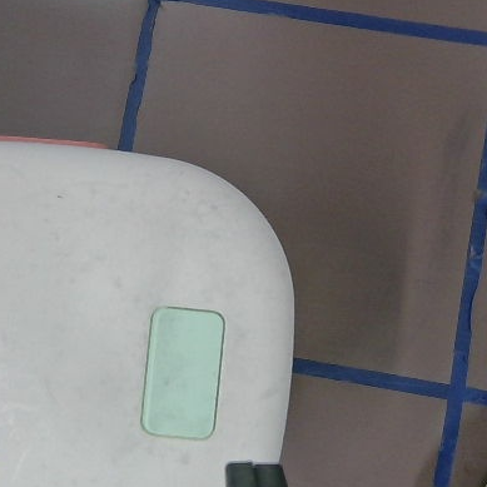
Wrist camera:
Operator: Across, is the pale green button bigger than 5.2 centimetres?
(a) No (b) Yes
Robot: a
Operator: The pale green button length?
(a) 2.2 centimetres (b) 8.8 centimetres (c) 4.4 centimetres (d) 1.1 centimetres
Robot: c
